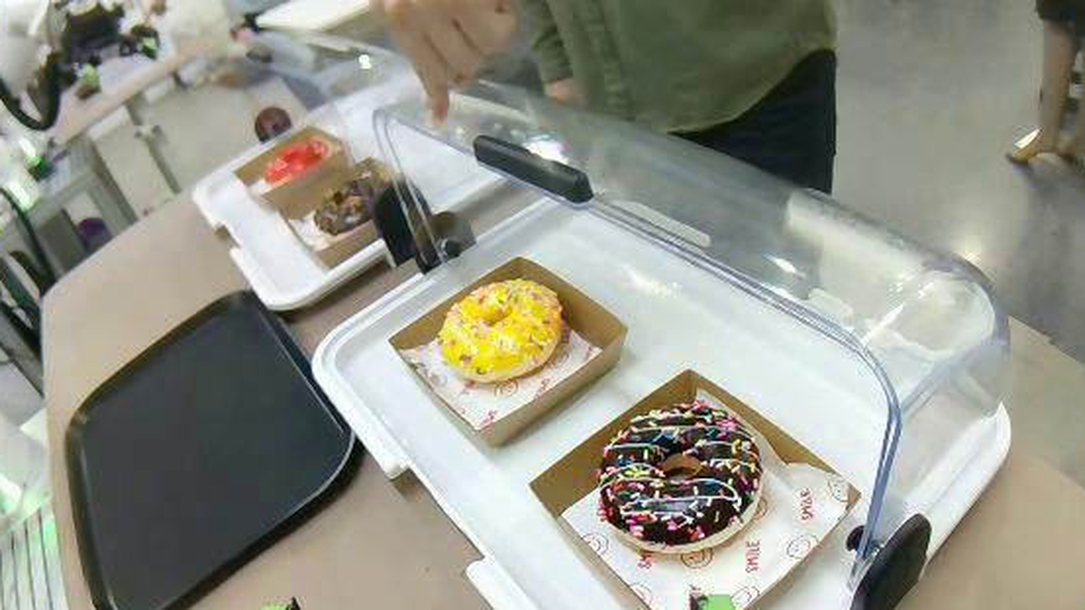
Query: Pulling the black tray at x=199, y=450 to centre it in the picture: is the trailing edge its left or right side?
Result: left
Query: Suppose the image is mirrored so that its top and bottom trade places. Is the black tray at x=199, y=450 then on the left or right side?
Result: left
